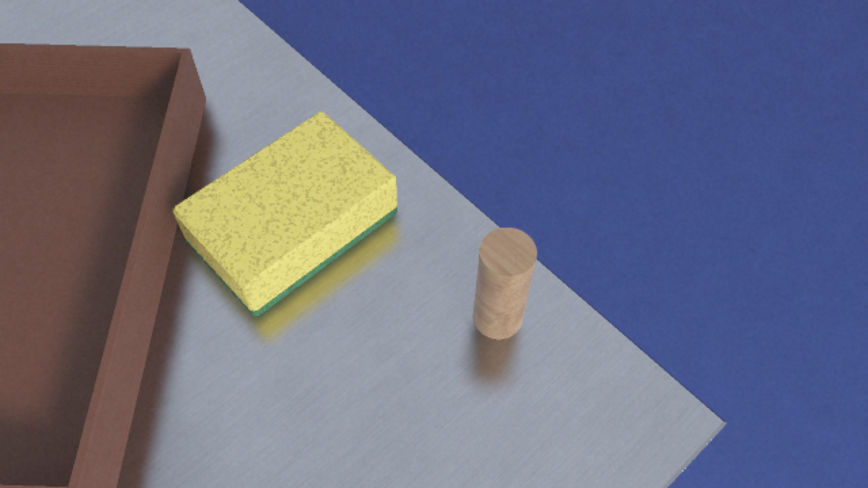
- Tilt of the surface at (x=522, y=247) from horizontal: 0°
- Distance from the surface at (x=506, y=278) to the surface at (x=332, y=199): 12.6 centimetres
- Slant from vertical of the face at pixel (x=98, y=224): 90°
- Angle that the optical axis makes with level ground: 58°
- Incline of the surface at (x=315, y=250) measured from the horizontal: 90°
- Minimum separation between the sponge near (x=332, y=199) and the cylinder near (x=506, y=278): 8.1 centimetres
